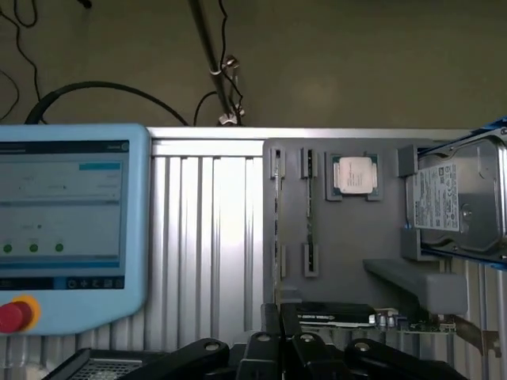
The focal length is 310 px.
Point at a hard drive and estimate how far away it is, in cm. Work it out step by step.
Pixel: (456, 190)
Edge pixels: (456, 141), (456, 255)
Apparent span = 255 - 141 = 114 px
Real span ≈ 10.3 cm
Depth = focal length · real span / apparent span = 310 · 10.3 / 114 = 28.0 cm
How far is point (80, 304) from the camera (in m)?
0.33
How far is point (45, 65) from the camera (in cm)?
126.7
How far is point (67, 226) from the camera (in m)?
0.34
